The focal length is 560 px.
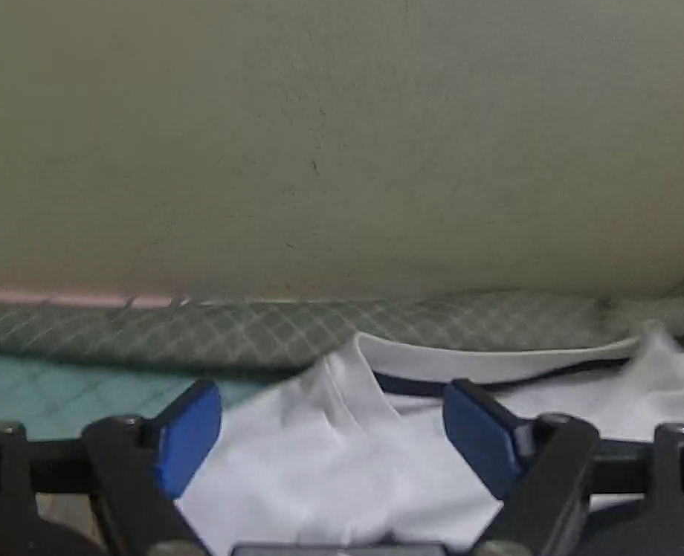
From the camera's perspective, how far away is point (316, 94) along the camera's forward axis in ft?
0.757

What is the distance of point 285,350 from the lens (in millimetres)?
279

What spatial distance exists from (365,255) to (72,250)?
157mm

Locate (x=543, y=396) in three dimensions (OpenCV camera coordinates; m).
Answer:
(0.110, 0.066, 0.286)

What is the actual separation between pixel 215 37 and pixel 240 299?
145 mm

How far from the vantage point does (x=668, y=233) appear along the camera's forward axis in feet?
1.015

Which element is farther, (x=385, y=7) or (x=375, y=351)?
(x=375, y=351)

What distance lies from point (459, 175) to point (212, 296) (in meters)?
0.147

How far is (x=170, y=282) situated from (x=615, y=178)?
25.0 centimetres

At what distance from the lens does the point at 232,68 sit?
0.717 feet

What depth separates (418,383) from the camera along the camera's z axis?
283 mm

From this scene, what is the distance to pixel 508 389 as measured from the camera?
288 millimetres

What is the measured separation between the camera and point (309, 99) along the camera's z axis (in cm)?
23.2

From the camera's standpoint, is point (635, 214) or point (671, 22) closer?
point (671, 22)

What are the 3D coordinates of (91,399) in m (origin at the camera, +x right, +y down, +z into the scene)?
(-0.124, 0.062, 0.253)

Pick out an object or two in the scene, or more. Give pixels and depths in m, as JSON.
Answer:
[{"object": "quilted bedding", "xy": [29, 383], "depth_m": 0.251}]

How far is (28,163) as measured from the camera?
23.6 centimetres
